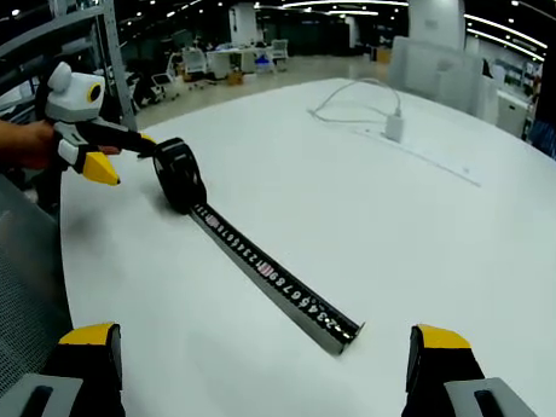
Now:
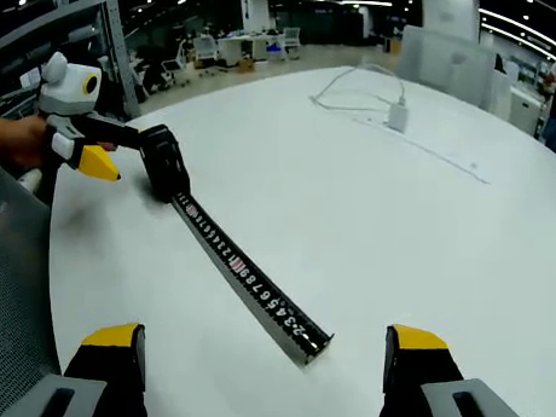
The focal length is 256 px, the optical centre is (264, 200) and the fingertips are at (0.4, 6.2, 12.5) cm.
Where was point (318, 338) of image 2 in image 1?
[349, 329]
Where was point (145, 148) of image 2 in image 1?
[161, 160]
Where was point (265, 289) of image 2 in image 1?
[295, 289]
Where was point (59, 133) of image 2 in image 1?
[65, 140]
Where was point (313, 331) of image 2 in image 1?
[344, 323]
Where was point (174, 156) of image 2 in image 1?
[192, 169]
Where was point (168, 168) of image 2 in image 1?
[186, 181]
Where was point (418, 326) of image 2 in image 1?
[442, 326]
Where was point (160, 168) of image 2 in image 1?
[175, 181]
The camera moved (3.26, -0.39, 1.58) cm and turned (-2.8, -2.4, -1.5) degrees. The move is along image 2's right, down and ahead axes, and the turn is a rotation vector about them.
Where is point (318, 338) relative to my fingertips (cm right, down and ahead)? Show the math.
Same point in image 1: (349, 329)
Lens distortion: too large to triangulate
Depth ≈ 15.8 cm
Right of the camera ≈ 3.7 cm
Down from the camera ≈ 9.6 cm
Offset = (right, down, depth) - fingertips = (3.7, 9.6, 15.8) - (0.4, 6.2, 12.5) = (3.3, 3.4, 3.3) cm
Would closing now pinch that exact spot? no
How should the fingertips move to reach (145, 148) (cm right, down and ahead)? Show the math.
Same point in image 1: (161, 160)
Lens distortion: too large to triangulate
Depth ≈ 28.2 cm
Right of the camera ≈ -14.4 cm
Down from the camera ≈ -6.4 cm
Offset = (right, down, depth) - fingertips = (-14.4, -6.4, 28.2) - (0.4, 6.2, 12.5) = (-14.8, -12.6, 15.7) cm
Would closing now pinch that exact spot? no
